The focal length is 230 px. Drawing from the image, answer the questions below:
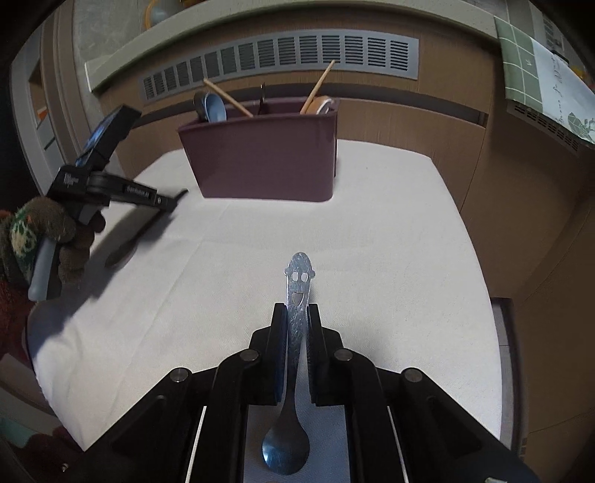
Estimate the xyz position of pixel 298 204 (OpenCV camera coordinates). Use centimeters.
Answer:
(0.2, -5.5, 26.1)

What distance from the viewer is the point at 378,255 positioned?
20.0 cm

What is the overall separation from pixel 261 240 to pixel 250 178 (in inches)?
3.27

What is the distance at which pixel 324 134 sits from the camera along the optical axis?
19.9cm

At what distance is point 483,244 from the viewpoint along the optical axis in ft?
1.460

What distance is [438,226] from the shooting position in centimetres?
22.0

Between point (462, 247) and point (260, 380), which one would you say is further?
point (462, 247)

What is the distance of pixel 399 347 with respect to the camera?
14.1 centimetres

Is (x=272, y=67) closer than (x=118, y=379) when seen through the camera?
No

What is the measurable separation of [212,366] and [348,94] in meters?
0.429

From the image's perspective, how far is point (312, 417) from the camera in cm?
11.5

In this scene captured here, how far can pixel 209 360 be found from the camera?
0.473 feet

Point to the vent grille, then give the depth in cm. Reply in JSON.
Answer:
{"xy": [283, 59], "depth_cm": 29.2}

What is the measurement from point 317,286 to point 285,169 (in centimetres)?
13.1

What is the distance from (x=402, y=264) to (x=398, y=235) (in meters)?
0.038

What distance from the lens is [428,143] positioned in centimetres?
33.8

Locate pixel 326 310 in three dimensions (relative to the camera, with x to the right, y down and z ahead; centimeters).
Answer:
(2.3, 4.4, 16.8)

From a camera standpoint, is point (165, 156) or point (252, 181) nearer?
point (252, 181)
